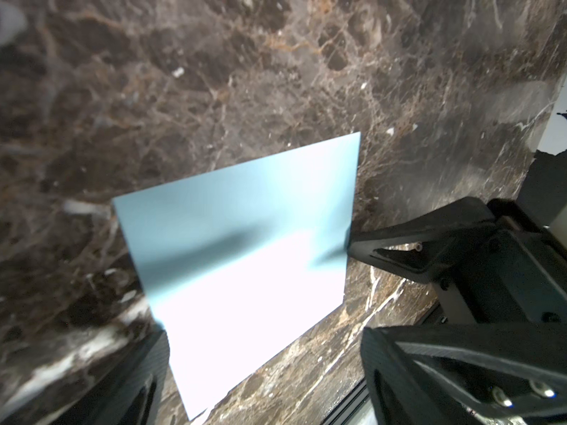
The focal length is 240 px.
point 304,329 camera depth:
16.3 centimeters
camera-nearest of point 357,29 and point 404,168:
point 357,29
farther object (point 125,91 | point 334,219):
point 334,219
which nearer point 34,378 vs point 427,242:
point 34,378
